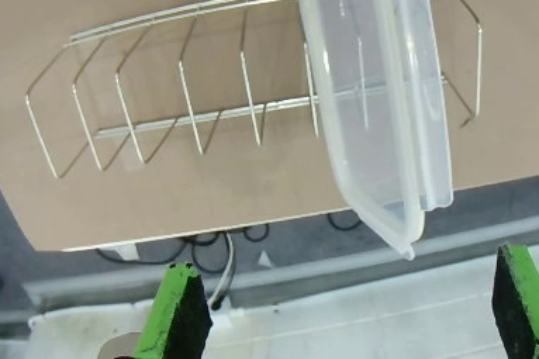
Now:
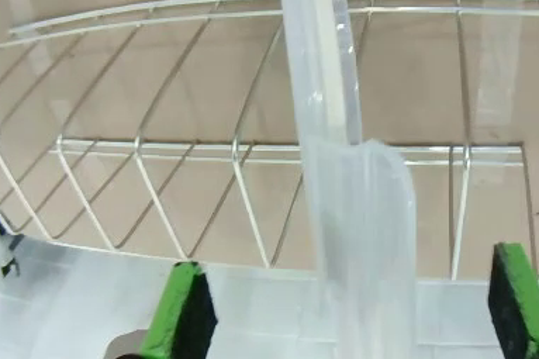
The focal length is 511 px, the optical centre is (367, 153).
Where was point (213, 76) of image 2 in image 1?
[240, 52]
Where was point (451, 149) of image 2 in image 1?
hidden
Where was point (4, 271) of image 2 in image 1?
out of view
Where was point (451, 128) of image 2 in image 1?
hidden
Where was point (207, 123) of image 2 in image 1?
[234, 89]
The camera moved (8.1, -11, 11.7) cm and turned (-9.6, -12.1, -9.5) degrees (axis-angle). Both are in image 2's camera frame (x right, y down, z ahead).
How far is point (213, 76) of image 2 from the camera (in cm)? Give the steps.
Same point in image 1: (240, 52)
Lens distortion: too large to triangulate
Estimated depth ≈ 25.5 cm
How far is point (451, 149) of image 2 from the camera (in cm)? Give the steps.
Same point in image 1: hidden, so can't triangulate
Estimated depth ≈ 25.8 cm
